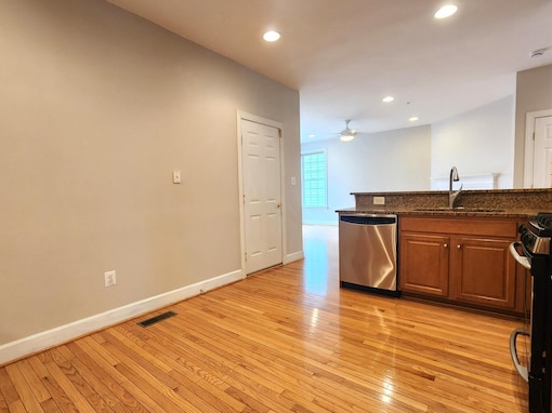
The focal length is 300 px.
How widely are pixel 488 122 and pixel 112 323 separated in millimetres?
6930

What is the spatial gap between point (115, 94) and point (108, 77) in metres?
0.14

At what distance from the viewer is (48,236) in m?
2.09

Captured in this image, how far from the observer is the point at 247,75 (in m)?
3.72

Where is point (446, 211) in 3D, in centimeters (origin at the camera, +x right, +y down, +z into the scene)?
(149, 5, 267)

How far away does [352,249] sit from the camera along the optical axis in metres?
3.15

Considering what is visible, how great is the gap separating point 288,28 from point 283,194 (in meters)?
2.09

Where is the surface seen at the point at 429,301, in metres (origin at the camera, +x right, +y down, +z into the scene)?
(1.43, 0.89, 2.81)

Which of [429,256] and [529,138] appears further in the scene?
[529,138]

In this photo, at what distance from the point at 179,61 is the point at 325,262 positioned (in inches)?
126

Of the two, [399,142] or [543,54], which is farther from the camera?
[399,142]

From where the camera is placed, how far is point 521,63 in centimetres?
378

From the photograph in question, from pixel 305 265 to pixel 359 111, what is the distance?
338cm

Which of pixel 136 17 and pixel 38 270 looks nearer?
pixel 38 270

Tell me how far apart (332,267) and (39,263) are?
3260mm

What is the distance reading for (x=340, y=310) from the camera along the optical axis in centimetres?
267

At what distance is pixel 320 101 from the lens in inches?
203

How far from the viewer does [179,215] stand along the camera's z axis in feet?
9.70

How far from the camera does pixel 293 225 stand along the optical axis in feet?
14.9

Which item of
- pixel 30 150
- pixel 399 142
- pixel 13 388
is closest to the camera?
pixel 13 388

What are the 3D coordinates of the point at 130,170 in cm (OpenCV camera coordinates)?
(-126, -31, 256)

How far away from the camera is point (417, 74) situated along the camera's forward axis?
13.4 ft

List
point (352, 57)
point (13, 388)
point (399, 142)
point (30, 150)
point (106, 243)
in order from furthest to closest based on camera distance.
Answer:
point (399, 142), point (352, 57), point (106, 243), point (30, 150), point (13, 388)
